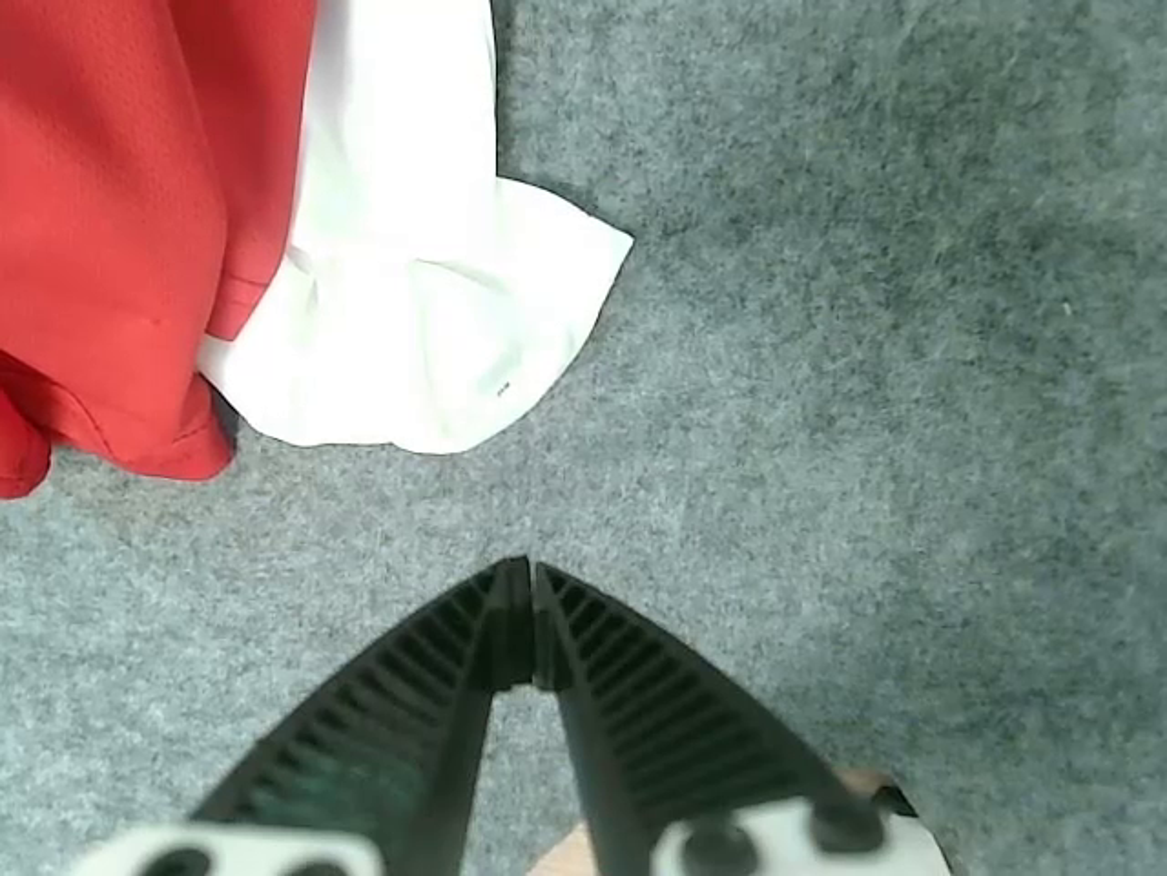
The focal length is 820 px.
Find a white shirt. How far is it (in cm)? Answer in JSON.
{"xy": [422, 311], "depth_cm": 20.1}
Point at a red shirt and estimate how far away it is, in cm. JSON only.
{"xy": [128, 219], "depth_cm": 15.4}
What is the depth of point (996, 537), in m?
0.226
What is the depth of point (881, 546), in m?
0.228
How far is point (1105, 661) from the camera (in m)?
0.233
